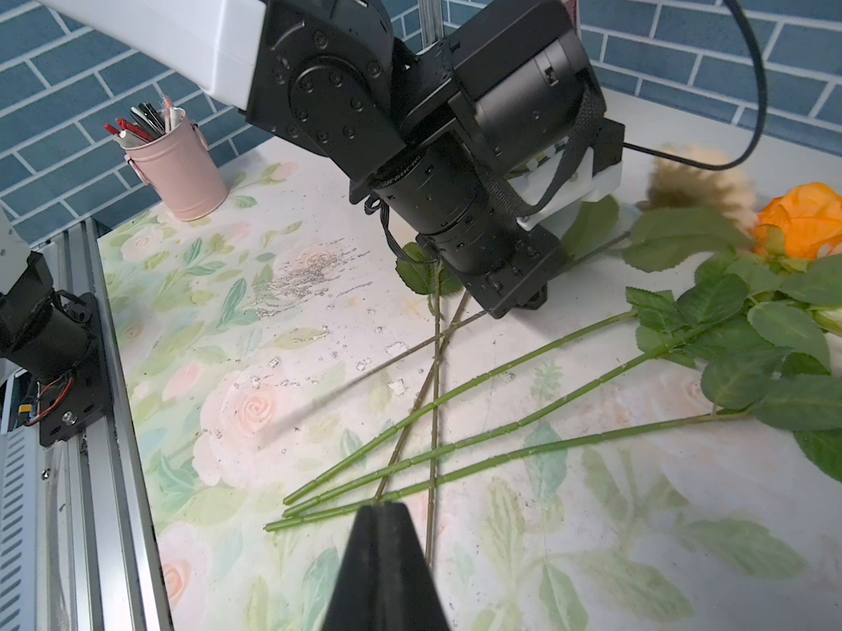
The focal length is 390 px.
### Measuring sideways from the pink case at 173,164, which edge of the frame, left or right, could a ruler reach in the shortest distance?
Left.

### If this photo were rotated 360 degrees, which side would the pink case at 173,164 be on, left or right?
Left.

